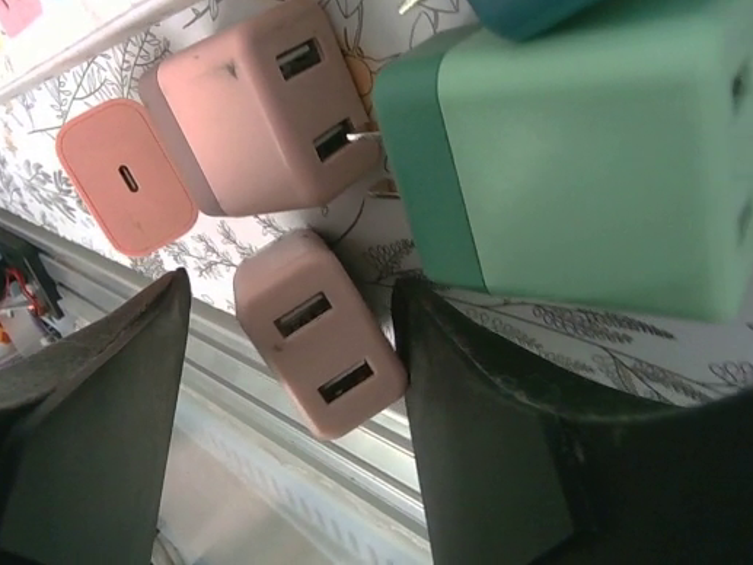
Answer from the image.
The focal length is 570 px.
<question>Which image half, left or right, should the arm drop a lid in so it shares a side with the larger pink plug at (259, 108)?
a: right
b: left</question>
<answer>b: left</answer>
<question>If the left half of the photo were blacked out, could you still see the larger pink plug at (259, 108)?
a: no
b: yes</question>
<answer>a: no</answer>
